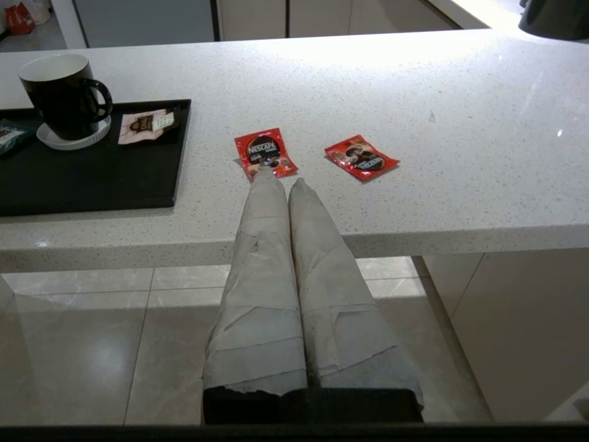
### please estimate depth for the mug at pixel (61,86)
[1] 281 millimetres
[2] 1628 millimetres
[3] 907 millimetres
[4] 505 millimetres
[4] 505 millimetres

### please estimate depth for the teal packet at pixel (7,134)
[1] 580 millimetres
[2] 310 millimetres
[1] 580 millimetres

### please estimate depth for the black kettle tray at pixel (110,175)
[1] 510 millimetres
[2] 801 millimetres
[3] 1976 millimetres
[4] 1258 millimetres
[1] 510 millimetres

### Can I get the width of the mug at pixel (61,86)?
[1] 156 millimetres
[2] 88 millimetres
[2] 88 millimetres

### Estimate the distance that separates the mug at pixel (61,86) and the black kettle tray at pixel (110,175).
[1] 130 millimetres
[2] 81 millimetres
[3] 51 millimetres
[1] 130 millimetres

